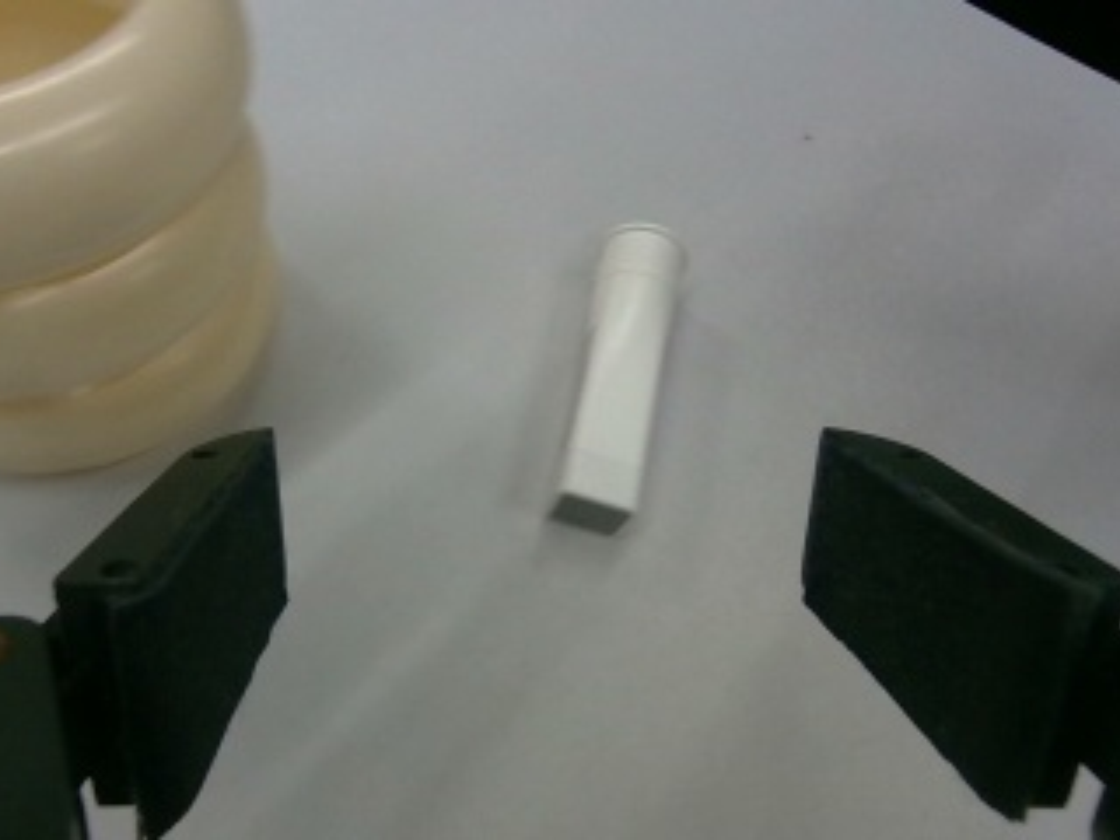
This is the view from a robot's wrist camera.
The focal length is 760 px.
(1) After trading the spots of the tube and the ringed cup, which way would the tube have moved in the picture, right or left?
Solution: left
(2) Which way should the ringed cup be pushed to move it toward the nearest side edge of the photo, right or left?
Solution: left
